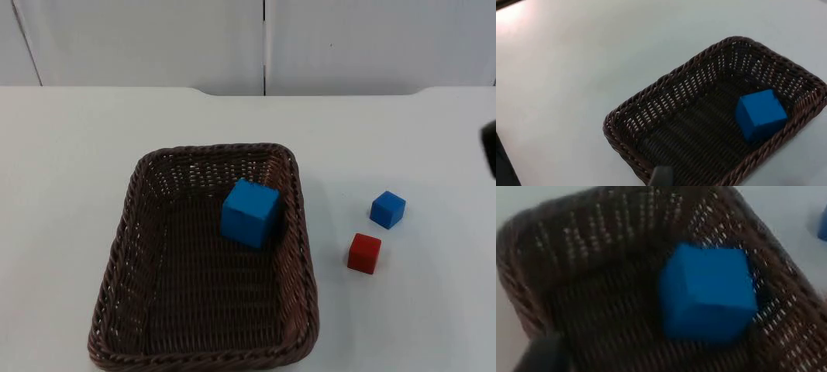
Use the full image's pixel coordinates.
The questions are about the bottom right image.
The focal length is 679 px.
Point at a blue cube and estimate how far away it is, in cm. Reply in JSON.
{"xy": [707, 292], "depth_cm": 45.9}
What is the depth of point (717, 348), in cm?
49.9
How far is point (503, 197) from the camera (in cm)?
57.4
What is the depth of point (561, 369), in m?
0.133
